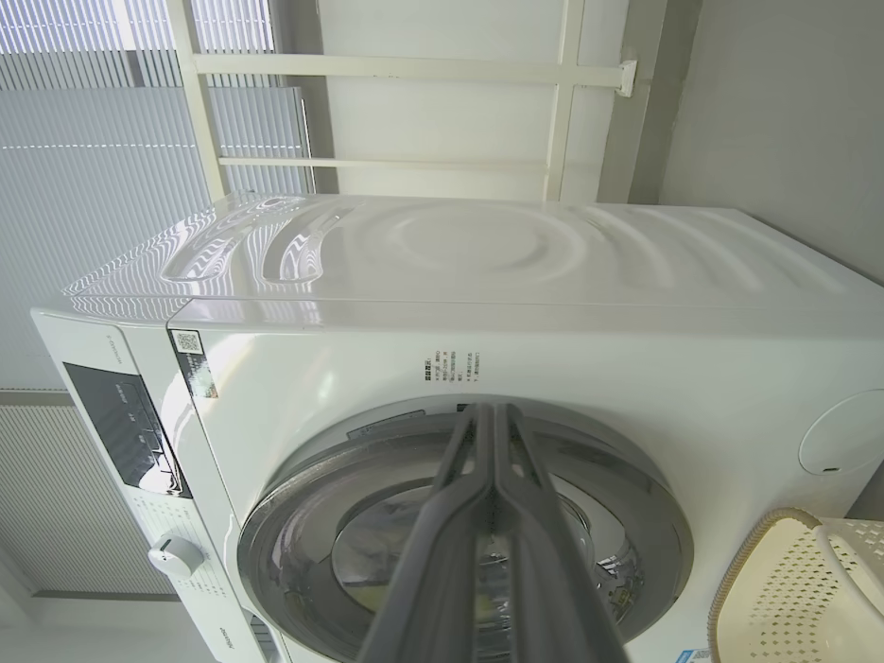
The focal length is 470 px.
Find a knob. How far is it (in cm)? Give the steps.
Position in the image: (176, 556)
Edges: (157, 541), (195, 570)
Size in the image = sqrt((195 - 157)**2 + (570 - 541)**2) = 48 px
True size ~ 5.3 cm
Depth = focal length * true size / size in the image = 470 * 5.3 / 48 = 51.9 cm
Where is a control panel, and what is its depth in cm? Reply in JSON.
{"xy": [124, 426], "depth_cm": 41.8}
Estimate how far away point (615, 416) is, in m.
0.40
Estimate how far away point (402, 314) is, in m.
0.39
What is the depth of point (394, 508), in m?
0.45
